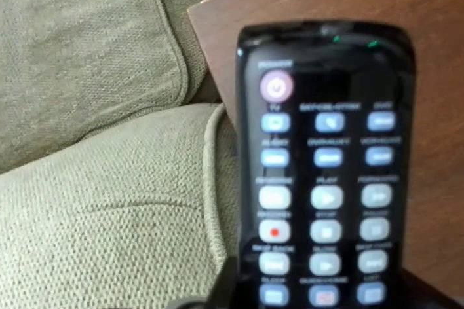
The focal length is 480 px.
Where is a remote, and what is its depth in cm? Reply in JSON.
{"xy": [326, 191], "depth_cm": 13.4}
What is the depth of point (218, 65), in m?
0.33
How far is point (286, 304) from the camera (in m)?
0.14
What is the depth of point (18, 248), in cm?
26.1
